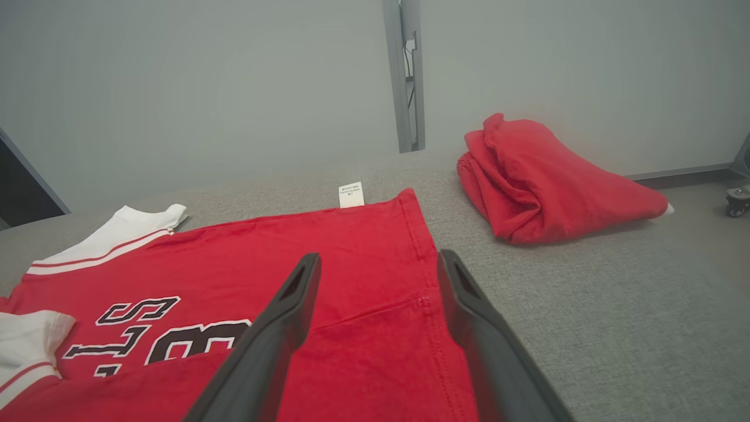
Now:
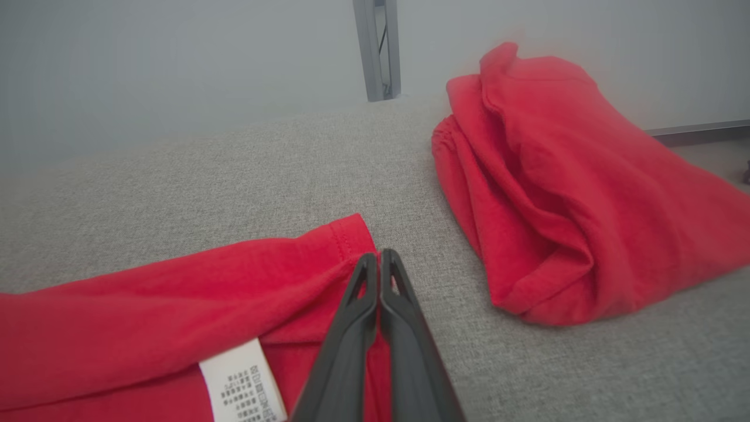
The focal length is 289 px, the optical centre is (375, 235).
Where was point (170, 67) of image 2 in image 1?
[257, 130]
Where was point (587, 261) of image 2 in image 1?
[537, 207]
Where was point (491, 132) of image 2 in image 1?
[490, 157]
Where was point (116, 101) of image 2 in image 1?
[213, 153]
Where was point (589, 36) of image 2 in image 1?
[572, 104]
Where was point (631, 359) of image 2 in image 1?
[569, 259]
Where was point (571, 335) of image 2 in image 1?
[537, 250]
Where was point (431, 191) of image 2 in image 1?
[458, 194]
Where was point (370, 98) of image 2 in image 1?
[401, 151]
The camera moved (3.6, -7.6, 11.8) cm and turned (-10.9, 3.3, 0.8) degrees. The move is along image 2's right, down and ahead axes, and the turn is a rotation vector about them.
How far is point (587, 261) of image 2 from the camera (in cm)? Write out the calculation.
In image 1: (537, 207)
Lens distortion: small
Corrected for the turn = (537, 207) rotated by (10.9, -3.3, -0.8) degrees = (521, 149)
Shift in y = 149 - 261 = -112 px
Pixels from centre = 149 - 235 = -86 px
Depth = (focal length × move down - pixels from centre × move ahead) / shift = (289 × (-7.6) - (-86) × 11.8) / (-112) = (-2196.4 - (-1014.8)) / (-112) = -1181.6 / (-112) = 10.5 cm
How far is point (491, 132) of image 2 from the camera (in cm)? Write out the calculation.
In image 1: (490, 157)
Lens distortion: small
Corrected for the turn = (490, 157) rotated by (10.9, -3.3, -0.8) degrees = (477, 95)
Shift in y = 95 - 132 = -37 px
Pixels from centre = 95 - 235 = -140 px
Depth = (focal length × move down - pixels from centre × move ahead) / shift = (289 × (-7.6) - (-140) × 11.8) / (-37) = (-2196.4 - (-1652)) / (-37) = -544.4 / (-37) = 14.7 cm
